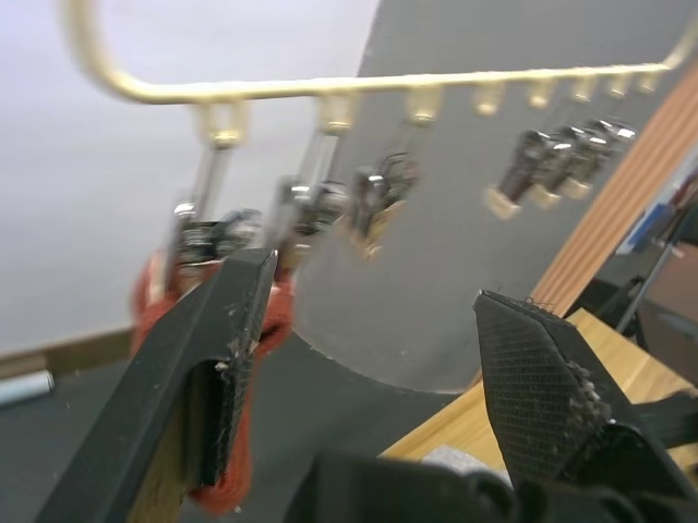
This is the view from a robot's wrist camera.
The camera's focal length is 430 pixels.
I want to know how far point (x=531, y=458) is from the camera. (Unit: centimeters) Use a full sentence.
Point (x=531, y=458) sits 7.4 cm from the camera.

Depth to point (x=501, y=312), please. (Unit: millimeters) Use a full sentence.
Seen from the camera, point (x=501, y=312) lies at a depth of 94 mm.

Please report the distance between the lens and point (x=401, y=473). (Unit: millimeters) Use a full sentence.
From the lens, point (x=401, y=473) is about 47 mm away.

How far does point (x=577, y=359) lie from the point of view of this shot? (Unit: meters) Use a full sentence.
The estimated depth of point (x=577, y=359) from the camera is 0.071 m.

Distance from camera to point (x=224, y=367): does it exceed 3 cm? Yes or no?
Yes

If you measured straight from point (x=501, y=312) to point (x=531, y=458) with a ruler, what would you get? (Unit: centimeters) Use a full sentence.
The segment joining point (x=501, y=312) and point (x=531, y=458) has a length of 3.1 cm.

